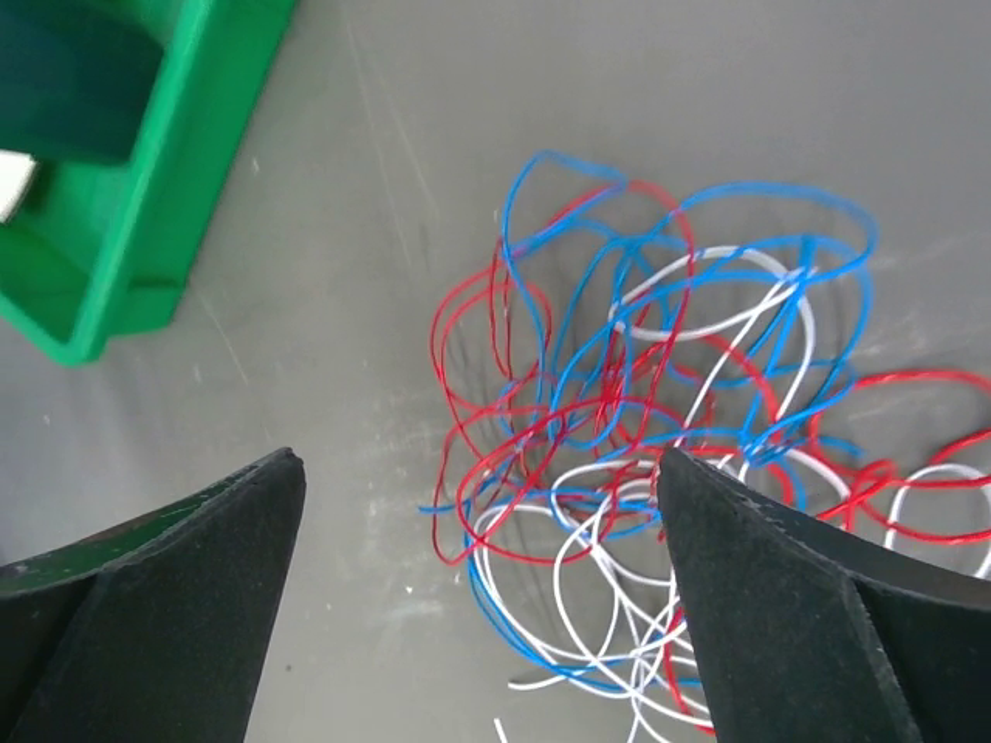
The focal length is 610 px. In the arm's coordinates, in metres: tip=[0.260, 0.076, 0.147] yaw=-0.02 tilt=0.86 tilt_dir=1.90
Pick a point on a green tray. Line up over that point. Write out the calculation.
Green tray: at (81, 240)
Going straight down, the gripper lands at: (591, 399)
Error right in the image ~ -0.315 m
Error up in the image ~ 0.082 m
Image right, in the arm's axes = (cos(yaw), sin(yaw)) = (cos(-0.02), sin(-0.02)) = (1.000, -0.020)
Image up, in the arm's axes = (-sin(yaw), cos(yaw)) = (0.020, 1.000)
Move = error right * image right + error up * image up = -0.315 * (1.000, -0.020) + 0.082 * (0.020, 1.000) = (-0.313, 0.088) m
New position = tip + move = (0.260, 0.076) + (-0.313, 0.088) = (-0.053, 0.164) m
Distance to move = sqrt((-0.313)**2 + 0.088**2) = 0.325 m
Lined up already (within 0.02 m)? 0.325 >= 0.02, so no
